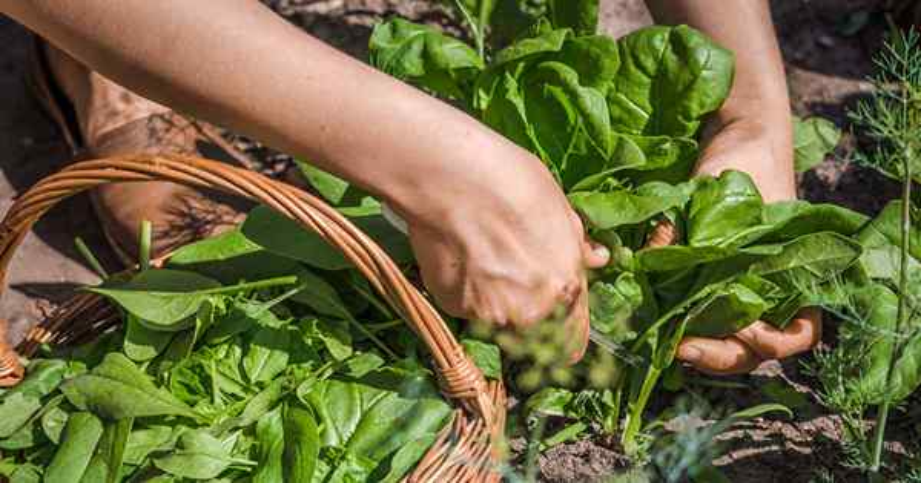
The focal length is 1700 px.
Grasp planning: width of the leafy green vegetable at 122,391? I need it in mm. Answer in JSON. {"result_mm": 43}
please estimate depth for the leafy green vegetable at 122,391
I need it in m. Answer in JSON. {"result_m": 1.188}
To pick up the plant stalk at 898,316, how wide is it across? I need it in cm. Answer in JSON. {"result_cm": 0.6}
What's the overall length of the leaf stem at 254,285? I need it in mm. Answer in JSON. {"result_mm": 71}
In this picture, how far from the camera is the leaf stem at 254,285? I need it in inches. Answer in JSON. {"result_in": 48.6}
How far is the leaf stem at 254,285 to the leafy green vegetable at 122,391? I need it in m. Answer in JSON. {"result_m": 0.122}
